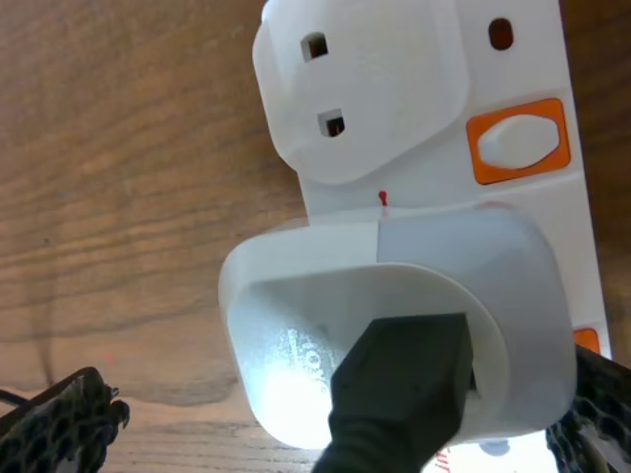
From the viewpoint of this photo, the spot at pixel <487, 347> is 7.0 cm away.
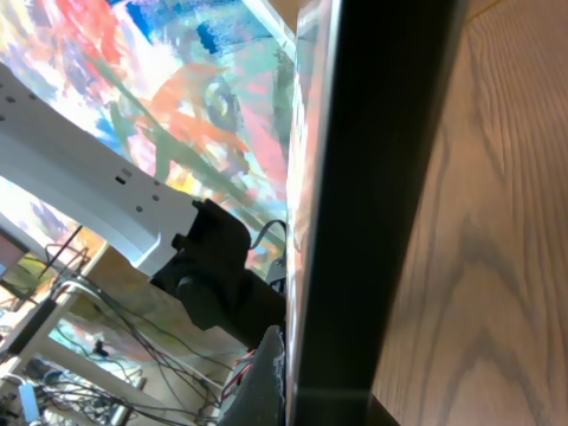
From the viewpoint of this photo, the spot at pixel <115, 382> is 137.4 cm away.
